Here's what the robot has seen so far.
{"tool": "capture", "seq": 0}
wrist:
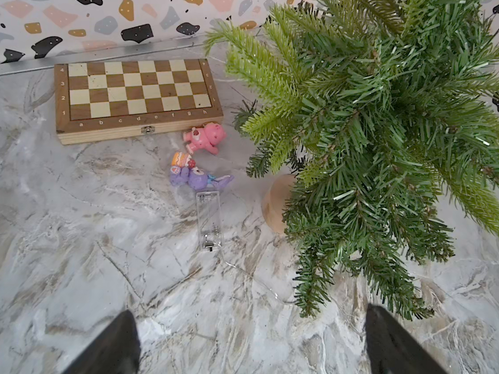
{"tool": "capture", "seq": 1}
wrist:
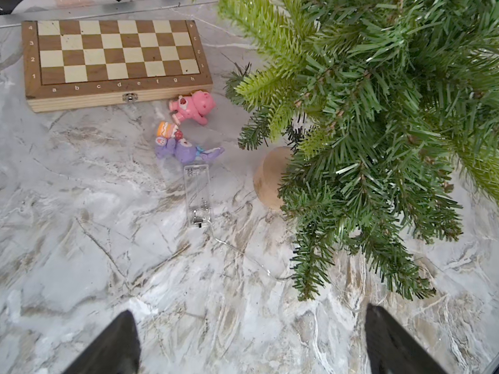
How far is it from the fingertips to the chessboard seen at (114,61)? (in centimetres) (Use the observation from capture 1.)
That's about 41.6 centimetres.
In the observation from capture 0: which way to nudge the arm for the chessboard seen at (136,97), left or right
Confirmed: left.
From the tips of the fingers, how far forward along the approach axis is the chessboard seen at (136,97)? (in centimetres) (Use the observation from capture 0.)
The chessboard seen at (136,97) is 39.0 centimetres ahead.
